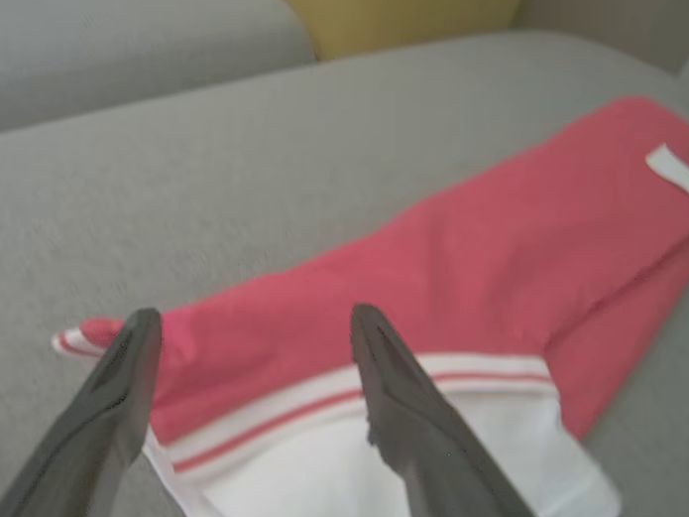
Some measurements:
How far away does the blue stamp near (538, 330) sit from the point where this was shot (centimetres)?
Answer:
This photo doesn't show any blue stamp.
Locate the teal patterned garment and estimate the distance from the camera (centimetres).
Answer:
This photo doesn't show any teal patterned garment.
